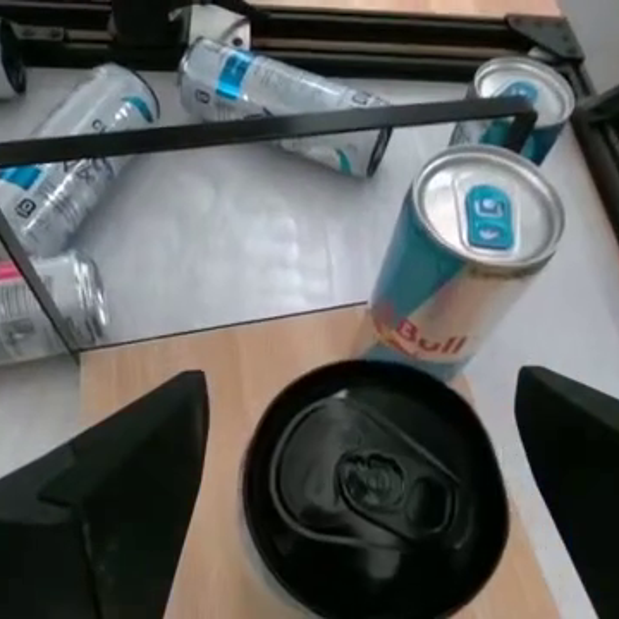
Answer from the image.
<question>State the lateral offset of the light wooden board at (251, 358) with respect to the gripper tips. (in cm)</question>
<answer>Best guess: 3.9cm to the left.</answer>
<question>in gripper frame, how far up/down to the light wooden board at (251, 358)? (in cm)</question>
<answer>In the end effector's frame, the vertical correction needed to align with the light wooden board at (251, 358) is 7.1cm down.</answer>
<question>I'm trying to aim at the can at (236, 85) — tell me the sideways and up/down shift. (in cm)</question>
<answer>6.0cm to the left and 6.6cm up in the end effector's frame.</answer>
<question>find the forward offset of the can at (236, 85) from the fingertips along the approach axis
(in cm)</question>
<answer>Estimated 32.9cm.</answer>
